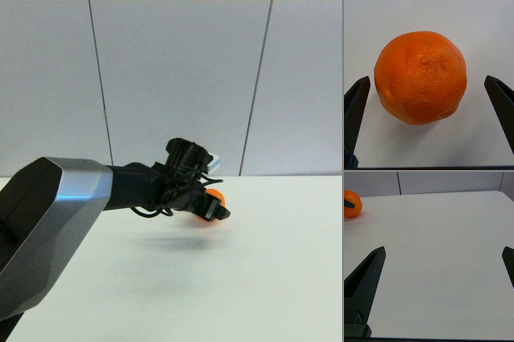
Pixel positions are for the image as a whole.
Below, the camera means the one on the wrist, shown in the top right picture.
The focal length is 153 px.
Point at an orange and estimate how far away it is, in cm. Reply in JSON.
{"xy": [420, 77], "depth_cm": 9.5}
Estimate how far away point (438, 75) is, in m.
0.097
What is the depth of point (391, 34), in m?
0.185
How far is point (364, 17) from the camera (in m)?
0.188
